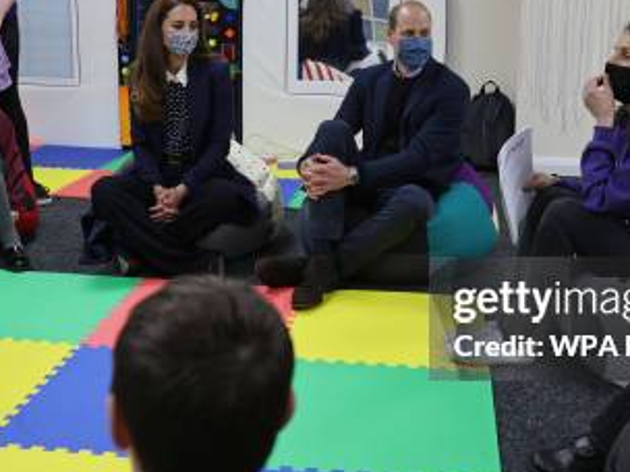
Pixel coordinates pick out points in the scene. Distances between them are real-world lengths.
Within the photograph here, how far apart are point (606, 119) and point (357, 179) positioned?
946mm

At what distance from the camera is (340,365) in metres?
3.10

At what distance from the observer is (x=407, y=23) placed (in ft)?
11.9

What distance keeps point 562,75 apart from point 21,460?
391 centimetres

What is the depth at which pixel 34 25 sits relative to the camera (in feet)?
20.3

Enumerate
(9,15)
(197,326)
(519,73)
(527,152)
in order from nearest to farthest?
(197,326) < (527,152) < (9,15) < (519,73)

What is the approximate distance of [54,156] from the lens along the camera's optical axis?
6.08 m

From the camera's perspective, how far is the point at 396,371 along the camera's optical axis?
3.06m

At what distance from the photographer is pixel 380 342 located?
10.8 ft

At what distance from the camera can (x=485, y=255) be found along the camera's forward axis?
3833mm

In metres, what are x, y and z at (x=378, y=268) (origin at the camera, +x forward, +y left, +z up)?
(3.76, -0.24, -0.12)

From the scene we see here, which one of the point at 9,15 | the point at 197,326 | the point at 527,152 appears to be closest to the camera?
the point at 197,326

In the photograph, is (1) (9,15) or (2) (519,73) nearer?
(1) (9,15)

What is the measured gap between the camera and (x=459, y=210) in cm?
372

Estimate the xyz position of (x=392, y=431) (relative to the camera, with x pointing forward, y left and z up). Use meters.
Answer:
(2.70, -0.21, -0.52)

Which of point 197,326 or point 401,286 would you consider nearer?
point 197,326

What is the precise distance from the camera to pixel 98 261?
13.1 feet

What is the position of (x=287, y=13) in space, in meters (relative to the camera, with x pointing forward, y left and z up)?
(5.90, 0.17, 1.34)

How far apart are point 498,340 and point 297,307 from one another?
724mm

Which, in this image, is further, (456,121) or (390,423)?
(456,121)

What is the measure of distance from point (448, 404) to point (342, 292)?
0.95 meters

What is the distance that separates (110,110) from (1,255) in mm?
2277

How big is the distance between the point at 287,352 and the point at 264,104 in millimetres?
5119
